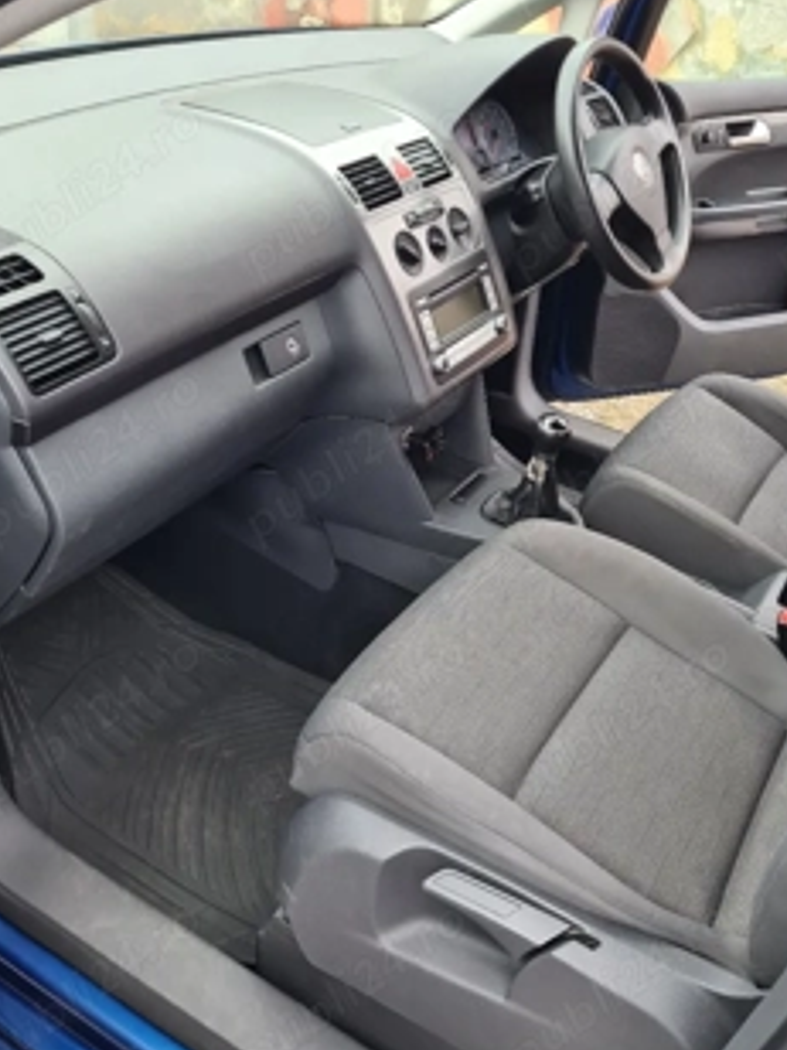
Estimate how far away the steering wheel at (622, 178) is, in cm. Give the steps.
Edge pixels: (622, 43), (622, 284)
True size: about 36.2 cm
Apparent size = 284 - 43 = 241 px
Focal length: about 1020 px
Depth = focal length * true size / apparent size = 1020 * 36.2 / 241 = 153.2 cm
